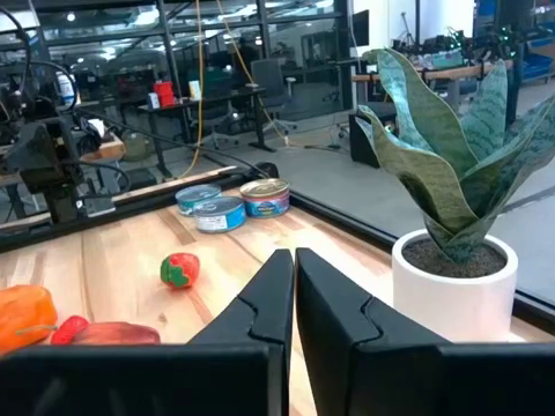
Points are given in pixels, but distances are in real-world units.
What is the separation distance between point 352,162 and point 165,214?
3.48 metres

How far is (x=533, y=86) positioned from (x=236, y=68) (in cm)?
479.0

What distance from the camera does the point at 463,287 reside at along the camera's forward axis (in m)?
0.28

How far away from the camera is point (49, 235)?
66.4cm

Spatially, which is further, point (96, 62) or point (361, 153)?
point (96, 62)

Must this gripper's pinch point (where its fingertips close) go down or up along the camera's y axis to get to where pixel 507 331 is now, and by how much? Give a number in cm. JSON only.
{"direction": "down", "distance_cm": 8.2}

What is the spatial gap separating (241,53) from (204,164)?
5.096ft

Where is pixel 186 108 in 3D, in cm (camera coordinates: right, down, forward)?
(-109.3, -120.1, 448.2)

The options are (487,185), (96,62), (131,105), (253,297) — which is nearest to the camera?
(253,297)

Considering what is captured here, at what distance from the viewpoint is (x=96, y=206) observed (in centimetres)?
72.3

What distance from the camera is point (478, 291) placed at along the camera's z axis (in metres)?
0.28

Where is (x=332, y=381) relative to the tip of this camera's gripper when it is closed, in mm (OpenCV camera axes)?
(4, 15, -38)

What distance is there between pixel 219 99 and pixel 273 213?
427.7 cm

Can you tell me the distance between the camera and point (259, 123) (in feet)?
17.29

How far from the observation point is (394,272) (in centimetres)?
33.1

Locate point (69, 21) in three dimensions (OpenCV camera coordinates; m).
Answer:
(-2.261, -2.033, 3.977)

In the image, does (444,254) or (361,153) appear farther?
(361,153)

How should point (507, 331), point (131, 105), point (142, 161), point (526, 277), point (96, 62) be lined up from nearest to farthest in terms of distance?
point (507, 331) → point (526, 277) → point (96, 62) → point (131, 105) → point (142, 161)

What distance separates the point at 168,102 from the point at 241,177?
372.5 cm

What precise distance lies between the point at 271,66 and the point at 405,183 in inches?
200.87

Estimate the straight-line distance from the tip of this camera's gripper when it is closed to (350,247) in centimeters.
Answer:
40.6

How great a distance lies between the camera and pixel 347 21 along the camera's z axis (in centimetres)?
504.1

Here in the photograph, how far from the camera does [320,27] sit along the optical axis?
5.12 meters

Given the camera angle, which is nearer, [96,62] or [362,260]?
[362,260]

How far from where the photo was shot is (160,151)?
182.56 inches

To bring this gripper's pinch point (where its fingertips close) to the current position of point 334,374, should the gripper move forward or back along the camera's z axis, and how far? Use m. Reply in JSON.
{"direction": "back", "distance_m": 0.040}

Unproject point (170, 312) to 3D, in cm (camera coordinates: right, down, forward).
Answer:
(-12.0, 11.7, 41.7)
